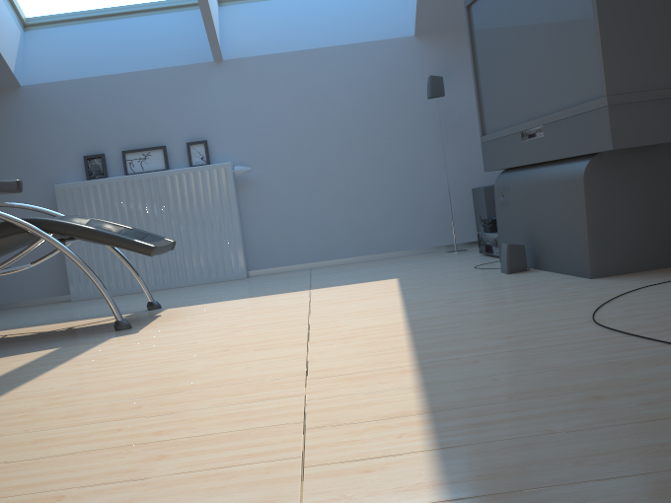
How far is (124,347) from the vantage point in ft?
10.7

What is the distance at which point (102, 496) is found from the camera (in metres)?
1.45

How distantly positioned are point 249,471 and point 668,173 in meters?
2.59

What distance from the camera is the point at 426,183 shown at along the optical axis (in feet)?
20.0

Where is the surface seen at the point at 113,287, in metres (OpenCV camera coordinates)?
(-1.50, 0.24, 5.94)

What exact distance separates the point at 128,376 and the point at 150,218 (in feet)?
11.2

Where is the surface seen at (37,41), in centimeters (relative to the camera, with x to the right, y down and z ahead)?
(-210, -147, 616)

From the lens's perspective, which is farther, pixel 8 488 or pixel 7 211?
pixel 7 211

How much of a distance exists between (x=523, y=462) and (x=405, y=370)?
83 centimetres

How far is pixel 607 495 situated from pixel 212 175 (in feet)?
16.3

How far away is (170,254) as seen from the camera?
5.94 metres

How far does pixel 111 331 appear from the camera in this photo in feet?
12.6

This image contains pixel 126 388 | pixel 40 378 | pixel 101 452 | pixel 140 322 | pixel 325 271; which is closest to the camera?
pixel 101 452

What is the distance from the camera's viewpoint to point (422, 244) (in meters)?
6.10

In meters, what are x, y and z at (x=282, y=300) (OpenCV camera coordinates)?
(-0.25, 0.24, 4.22)

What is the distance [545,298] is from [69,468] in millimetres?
1932

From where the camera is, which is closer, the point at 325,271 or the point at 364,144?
the point at 325,271

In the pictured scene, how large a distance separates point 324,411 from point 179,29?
15.9 ft

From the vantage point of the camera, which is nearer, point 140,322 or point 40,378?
point 40,378

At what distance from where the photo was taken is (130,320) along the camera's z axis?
424cm

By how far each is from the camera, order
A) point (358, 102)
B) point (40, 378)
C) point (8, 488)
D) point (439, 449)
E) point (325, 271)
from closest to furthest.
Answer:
point (439, 449) → point (8, 488) → point (40, 378) → point (325, 271) → point (358, 102)

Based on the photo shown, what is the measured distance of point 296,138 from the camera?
6042 mm

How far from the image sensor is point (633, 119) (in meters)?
3.22
